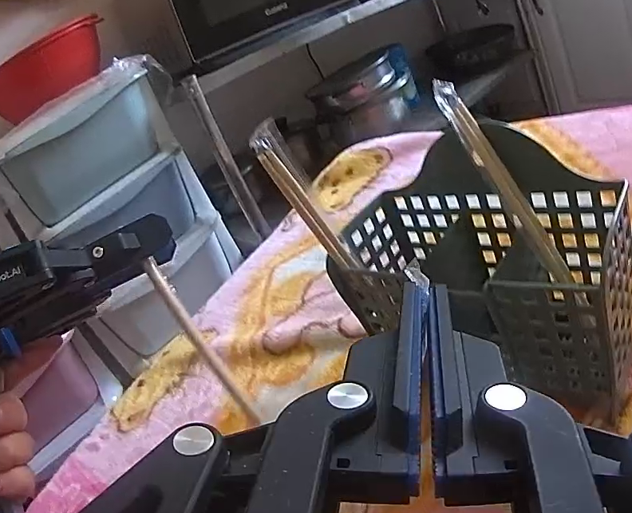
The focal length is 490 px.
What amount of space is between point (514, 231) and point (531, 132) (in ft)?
1.21

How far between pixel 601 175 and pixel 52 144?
80.1 centimetres

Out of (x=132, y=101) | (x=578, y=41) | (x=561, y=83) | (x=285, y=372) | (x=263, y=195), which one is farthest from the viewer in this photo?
(x=561, y=83)

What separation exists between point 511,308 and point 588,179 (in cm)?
8.3

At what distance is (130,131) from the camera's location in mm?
815

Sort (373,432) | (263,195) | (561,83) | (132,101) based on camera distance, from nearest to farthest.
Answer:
(373,432)
(132,101)
(263,195)
(561,83)

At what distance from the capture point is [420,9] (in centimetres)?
160.3

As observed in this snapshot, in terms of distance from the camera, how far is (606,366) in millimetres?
219

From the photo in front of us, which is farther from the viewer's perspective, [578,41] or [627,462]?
[578,41]

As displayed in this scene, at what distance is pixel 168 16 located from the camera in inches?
32.75

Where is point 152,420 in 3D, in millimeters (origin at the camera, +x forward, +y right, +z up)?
(447, -165, -163)

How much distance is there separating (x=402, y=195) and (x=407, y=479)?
0.910 feet

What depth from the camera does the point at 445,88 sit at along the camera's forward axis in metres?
0.26

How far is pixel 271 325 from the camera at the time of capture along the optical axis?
488 mm

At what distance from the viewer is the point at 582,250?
260 millimetres

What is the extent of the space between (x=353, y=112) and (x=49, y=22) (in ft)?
2.56

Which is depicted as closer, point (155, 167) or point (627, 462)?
point (627, 462)

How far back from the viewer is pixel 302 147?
1.23m

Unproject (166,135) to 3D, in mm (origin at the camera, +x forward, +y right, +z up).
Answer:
(891, -293, 219)

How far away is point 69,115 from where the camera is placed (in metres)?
0.72

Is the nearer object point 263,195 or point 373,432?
point 373,432

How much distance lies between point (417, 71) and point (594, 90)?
24.39 inches

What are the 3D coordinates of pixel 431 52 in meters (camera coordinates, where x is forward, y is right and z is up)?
(1.489, 0.368, 0.674)
